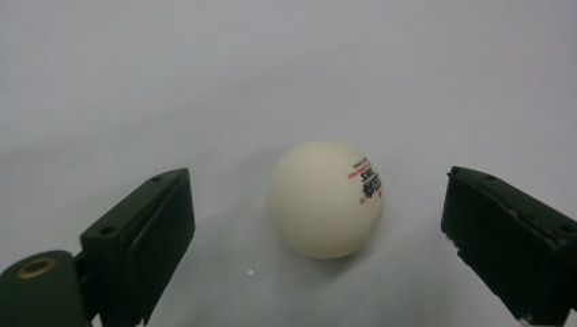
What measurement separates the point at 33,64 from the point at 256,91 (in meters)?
0.11

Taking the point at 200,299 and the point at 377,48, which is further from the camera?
the point at 377,48

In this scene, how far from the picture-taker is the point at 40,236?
0.353 ft

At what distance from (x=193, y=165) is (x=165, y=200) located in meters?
0.05

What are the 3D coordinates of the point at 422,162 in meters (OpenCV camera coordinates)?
(0.063, 0.000, 0.138)

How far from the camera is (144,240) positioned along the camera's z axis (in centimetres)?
6.7

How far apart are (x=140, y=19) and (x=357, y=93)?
0.429 ft

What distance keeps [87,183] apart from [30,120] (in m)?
0.04

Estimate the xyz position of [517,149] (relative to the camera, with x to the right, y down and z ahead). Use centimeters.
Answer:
(11.5, -0.7, 14.7)

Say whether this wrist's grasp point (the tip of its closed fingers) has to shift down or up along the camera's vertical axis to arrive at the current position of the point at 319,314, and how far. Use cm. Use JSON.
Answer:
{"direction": "down", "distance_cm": 4.5}

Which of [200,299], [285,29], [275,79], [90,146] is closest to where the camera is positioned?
[200,299]

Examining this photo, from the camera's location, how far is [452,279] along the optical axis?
11.3 centimetres

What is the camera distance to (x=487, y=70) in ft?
0.57

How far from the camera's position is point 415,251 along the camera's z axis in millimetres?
117

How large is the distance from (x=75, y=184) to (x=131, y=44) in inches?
3.31

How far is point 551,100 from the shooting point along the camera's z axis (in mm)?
167

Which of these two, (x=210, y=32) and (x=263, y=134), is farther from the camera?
(x=210, y=32)

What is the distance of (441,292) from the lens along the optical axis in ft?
0.36

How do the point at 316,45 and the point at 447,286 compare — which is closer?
the point at 447,286

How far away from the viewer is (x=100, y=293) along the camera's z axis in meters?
0.06

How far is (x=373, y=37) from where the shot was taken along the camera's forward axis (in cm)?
18.0

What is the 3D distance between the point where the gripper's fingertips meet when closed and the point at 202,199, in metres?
0.05

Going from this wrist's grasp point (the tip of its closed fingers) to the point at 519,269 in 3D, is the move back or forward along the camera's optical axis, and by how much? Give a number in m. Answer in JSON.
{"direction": "back", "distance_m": 0.052}

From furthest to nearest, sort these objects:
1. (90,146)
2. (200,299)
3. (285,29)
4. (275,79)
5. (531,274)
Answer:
(285,29) → (275,79) → (90,146) → (200,299) → (531,274)

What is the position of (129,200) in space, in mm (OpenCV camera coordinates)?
(-40, 9, 73)

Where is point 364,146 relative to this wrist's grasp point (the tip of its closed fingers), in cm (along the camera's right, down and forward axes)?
(2.6, -1.6, 2.6)

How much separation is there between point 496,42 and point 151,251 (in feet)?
0.74
